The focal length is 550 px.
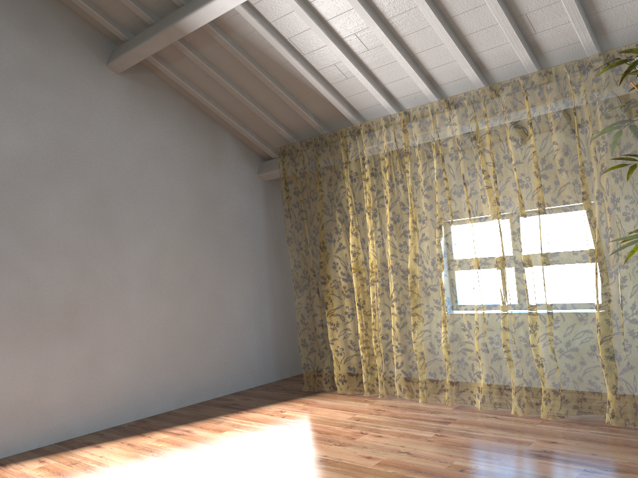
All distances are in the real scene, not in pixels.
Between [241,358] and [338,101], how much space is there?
113 inches

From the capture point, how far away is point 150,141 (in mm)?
5361

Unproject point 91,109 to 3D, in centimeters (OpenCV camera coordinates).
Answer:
(-203, -116, 494)

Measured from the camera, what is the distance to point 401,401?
4.91 meters

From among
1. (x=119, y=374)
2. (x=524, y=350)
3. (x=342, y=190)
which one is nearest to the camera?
(x=119, y=374)

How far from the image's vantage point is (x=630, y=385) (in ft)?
32.1

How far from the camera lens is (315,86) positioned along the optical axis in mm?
4994

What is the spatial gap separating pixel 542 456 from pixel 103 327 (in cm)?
360

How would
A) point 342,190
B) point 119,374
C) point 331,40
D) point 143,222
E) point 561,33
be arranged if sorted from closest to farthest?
point 561,33
point 331,40
point 119,374
point 143,222
point 342,190

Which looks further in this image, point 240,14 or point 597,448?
point 240,14

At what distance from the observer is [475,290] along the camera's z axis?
12.6 meters

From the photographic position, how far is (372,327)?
2106cm

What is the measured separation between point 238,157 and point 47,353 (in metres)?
2.85

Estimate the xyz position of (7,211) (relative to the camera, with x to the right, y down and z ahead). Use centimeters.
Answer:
(-244, -22, 433)

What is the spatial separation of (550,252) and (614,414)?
4734mm

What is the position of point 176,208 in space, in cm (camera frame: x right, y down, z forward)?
(-142, -30, 551)

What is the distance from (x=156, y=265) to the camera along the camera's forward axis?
208 inches

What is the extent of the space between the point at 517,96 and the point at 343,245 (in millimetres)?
5972

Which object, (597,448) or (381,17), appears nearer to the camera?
(597,448)

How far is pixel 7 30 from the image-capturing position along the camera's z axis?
4464 mm

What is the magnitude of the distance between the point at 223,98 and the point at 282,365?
305cm

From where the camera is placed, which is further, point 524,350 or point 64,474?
point 524,350

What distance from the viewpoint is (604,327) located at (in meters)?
15.8
